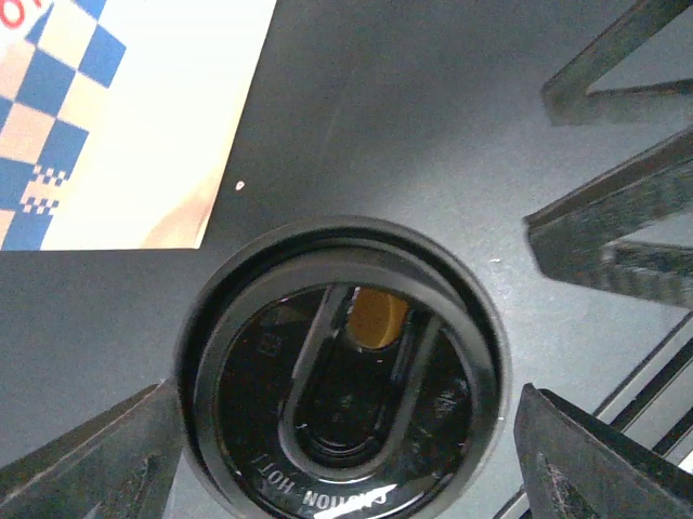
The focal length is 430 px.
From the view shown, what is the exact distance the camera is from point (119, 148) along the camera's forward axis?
12.2cm

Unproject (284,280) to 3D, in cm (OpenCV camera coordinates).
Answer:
(-1.4, 0.4, 9.2)

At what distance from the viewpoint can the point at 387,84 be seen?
0.700 feet

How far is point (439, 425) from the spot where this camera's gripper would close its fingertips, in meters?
0.02

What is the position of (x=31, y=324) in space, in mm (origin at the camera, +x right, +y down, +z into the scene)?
(-158, 31, 210)

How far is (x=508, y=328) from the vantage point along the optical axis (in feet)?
0.75

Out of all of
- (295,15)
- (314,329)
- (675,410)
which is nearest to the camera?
(314,329)

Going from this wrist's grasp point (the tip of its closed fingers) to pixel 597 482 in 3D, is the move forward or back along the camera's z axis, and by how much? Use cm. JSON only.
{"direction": "back", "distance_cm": 3.1}

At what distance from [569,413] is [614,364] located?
0.19 metres

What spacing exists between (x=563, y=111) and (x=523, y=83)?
7.8 centimetres

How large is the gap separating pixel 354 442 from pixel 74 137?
0.333 ft

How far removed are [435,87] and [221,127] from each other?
0.11 m

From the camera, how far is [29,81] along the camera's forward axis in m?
0.09

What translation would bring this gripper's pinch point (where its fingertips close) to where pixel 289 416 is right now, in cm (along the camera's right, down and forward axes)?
(-1.4, 0.2, 0.2)

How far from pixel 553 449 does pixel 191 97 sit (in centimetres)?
14.9

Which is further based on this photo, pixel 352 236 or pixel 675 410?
pixel 675 410

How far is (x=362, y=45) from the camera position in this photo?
21.1cm

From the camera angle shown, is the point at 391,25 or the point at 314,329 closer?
the point at 314,329

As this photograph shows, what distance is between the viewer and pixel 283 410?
0.321 ft

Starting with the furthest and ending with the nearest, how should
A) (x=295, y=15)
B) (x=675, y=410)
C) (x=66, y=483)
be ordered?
(x=675, y=410) > (x=295, y=15) > (x=66, y=483)

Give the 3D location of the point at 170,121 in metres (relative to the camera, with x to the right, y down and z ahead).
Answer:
(-0.060, -0.047, 0.142)

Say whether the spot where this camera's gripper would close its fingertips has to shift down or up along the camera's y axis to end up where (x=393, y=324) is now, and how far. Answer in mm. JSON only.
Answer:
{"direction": "up", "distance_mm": 18}

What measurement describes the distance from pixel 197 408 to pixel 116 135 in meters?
0.08

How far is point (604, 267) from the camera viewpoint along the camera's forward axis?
90 mm

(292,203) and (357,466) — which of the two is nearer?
(357,466)

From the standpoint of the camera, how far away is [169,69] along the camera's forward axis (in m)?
0.13

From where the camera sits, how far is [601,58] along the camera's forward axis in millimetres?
137
